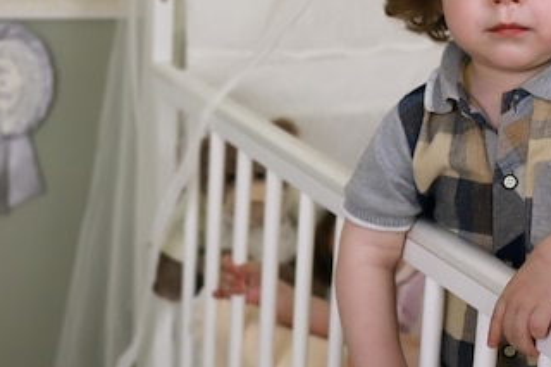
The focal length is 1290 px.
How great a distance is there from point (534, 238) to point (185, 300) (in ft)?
2.85

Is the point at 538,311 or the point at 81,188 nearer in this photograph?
the point at 538,311

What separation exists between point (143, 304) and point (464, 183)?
0.97 m

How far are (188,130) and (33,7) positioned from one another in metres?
0.45

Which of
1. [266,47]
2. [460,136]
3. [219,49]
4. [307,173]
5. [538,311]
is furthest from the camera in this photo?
[219,49]

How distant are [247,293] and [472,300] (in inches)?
26.5

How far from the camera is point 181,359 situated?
1.94 metres

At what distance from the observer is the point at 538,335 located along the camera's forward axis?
3.13 ft

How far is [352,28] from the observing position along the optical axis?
6.64ft

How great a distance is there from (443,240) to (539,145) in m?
0.12

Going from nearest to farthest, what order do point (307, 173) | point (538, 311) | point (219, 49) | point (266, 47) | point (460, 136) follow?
point (538, 311) < point (460, 136) < point (307, 173) < point (266, 47) < point (219, 49)

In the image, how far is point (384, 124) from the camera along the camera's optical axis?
1.23 meters

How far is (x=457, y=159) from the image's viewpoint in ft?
3.80

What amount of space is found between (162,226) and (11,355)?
604 millimetres

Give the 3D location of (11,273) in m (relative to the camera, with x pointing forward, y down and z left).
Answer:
(2.25, 0.16, 0.46)

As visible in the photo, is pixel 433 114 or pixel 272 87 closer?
pixel 433 114

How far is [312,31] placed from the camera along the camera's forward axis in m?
2.02

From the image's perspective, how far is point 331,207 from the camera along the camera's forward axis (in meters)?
1.32

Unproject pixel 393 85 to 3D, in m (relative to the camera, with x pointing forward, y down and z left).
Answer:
(2.03, -0.15, -0.18)

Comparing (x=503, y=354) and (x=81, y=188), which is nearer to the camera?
(x=503, y=354)

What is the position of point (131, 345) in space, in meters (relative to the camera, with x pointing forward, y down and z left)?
(2.04, 0.26, 0.23)

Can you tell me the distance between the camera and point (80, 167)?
2245 mm

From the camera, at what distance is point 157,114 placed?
1965 millimetres
